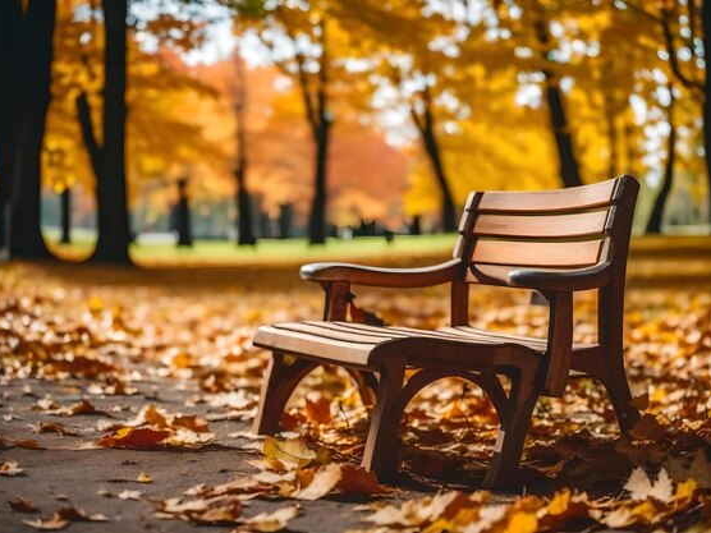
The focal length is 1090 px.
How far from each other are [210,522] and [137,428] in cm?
127

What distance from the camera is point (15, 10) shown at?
58.9 ft

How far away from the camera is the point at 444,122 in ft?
115

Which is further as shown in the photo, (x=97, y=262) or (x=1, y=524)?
(x=97, y=262)

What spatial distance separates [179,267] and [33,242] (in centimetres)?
281

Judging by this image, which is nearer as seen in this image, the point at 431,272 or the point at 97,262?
the point at 431,272

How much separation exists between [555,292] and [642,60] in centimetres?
1237

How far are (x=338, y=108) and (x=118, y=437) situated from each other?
26.9 meters

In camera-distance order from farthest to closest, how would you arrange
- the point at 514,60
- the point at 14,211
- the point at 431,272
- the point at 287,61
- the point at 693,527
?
1. the point at 287,61
2. the point at 14,211
3. the point at 514,60
4. the point at 431,272
5. the point at 693,527

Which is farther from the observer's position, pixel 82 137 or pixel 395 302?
pixel 82 137

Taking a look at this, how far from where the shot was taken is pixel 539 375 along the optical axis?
3772 millimetres

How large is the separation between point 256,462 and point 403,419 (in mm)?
1177

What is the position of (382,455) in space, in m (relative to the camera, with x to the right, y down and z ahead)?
(0.09, 0.64, 3.70)

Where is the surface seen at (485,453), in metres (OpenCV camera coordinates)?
(0.51, 0.74, 4.29)

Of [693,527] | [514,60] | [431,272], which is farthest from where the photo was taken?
[514,60]

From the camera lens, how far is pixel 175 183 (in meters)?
37.6

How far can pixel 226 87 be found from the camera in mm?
37227

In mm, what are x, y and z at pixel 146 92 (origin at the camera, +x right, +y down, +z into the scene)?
(-5052, -4203, 26424)

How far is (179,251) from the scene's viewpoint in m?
30.2

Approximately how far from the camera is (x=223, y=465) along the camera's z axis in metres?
3.96

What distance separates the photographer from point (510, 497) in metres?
3.51

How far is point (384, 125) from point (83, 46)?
1668cm

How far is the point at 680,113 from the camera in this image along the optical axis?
24.2 metres
